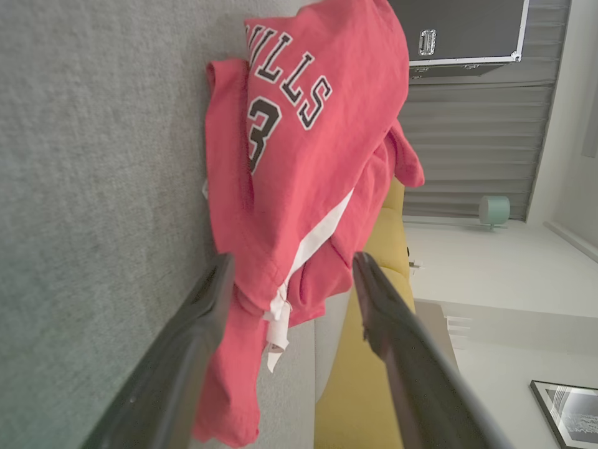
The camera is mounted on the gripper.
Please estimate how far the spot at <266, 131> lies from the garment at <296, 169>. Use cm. Approximately 2.4 centimetres.
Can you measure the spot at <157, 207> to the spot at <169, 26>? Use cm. Approximately 8.9 centimetres.
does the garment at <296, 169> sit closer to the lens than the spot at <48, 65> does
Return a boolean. False
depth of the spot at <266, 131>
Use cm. Approximately 15.2 centimetres.
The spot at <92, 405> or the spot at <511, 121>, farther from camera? The spot at <511, 121>.
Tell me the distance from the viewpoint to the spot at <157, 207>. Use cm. Approximately 14.3 centimetres.
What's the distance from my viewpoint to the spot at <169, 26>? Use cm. Approximately 14.9 centimetres.
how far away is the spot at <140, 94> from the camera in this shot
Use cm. Approximately 13.4 centimetres.
